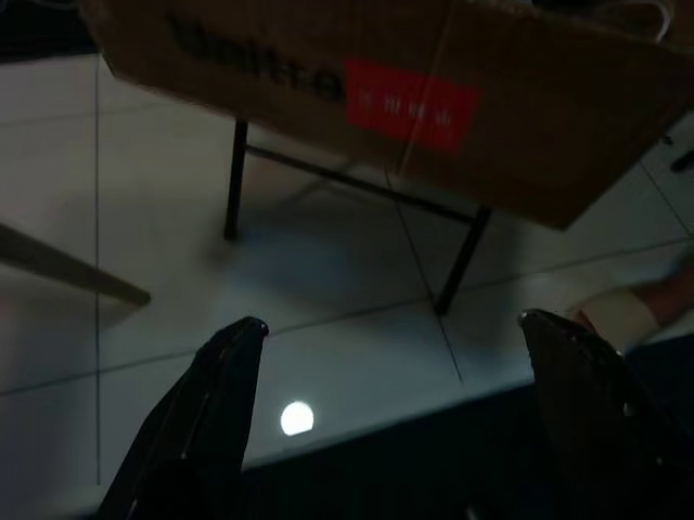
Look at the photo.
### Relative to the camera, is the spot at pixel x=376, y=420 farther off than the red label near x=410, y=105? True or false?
true

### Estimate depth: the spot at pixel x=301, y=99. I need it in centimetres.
38.7 cm

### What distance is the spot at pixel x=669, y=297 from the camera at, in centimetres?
79.3 cm

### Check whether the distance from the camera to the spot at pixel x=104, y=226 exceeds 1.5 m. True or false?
false

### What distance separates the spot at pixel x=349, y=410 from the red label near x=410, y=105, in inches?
20.4 in

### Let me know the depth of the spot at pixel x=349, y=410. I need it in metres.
0.715 m

